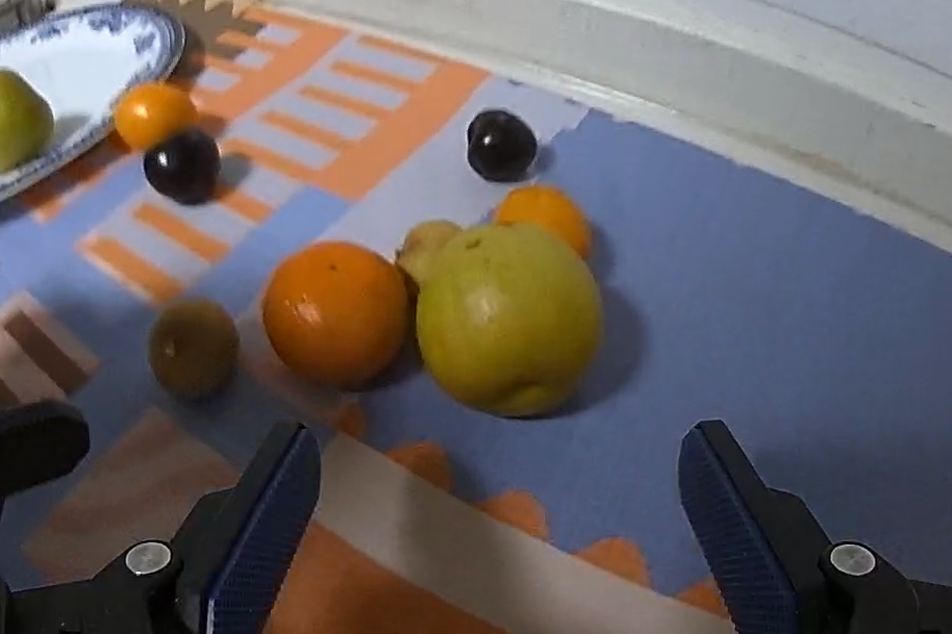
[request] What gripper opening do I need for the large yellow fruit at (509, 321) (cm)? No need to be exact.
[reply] 5 centimetres
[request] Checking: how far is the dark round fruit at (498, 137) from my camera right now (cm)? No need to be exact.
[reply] 23 centimetres
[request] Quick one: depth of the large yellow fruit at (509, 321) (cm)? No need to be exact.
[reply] 15 centimetres
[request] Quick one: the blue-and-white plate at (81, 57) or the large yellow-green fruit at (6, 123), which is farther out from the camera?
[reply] the blue-and-white plate
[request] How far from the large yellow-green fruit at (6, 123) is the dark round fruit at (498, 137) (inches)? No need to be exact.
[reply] 8 inches
